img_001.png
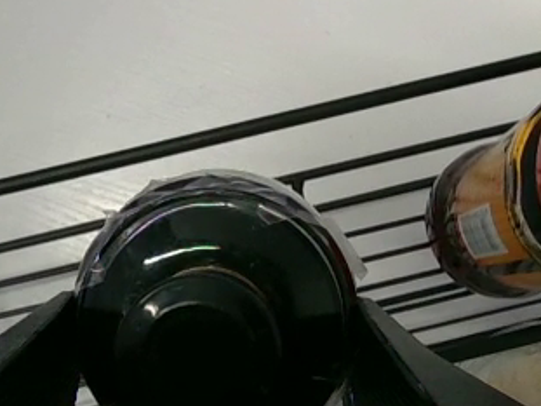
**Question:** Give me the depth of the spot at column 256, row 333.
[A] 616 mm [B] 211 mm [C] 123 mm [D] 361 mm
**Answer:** [C] 123 mm

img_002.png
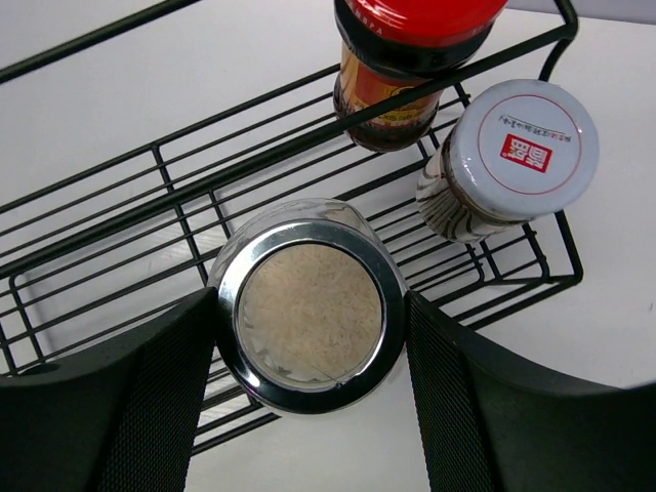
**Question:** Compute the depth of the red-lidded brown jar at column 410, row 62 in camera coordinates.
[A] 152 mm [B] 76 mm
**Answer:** [A] 152 mm

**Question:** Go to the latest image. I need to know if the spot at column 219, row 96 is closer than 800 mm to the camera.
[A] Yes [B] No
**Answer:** [A] Yes

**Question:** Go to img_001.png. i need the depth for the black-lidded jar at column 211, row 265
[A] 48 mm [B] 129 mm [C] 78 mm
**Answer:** [B] 129 mm

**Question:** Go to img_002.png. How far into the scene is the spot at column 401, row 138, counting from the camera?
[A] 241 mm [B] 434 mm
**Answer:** [A] 241 mm

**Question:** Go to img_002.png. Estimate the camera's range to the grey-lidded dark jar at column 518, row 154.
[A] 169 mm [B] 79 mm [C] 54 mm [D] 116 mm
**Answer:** [A] 169 mm

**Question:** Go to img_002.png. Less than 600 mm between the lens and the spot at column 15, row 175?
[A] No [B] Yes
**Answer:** [B] Yes

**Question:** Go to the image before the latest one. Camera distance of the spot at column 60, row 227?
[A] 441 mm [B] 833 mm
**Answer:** [A] 441 mm

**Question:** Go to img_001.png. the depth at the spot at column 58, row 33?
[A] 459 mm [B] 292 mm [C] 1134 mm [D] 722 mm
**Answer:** [A] 459 mm

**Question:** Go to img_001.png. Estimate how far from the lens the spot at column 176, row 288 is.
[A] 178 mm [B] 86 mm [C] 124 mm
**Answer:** [C] 124 mm

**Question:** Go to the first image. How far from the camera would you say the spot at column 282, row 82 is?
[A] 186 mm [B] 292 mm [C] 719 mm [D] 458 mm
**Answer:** [D] 458 mm

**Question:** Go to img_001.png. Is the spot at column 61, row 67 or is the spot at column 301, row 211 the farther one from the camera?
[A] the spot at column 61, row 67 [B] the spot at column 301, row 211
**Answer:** [A] the spot at column 61, row 67

